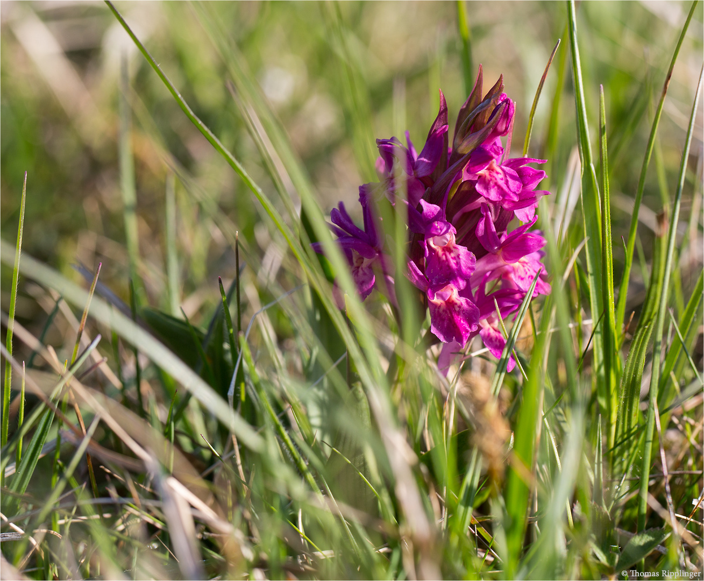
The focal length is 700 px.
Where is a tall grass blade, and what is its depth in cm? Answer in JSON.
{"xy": [355, 310], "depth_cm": 11.1}
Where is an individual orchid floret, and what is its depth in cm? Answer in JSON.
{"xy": [359, 247], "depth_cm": 14.8}
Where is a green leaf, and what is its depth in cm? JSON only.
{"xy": [662, 316], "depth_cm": 14.7}
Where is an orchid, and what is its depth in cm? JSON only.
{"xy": [455, 223], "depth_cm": 15.0}
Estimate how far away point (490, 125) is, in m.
0.14
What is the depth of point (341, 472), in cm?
14.3
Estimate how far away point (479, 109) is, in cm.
13.9
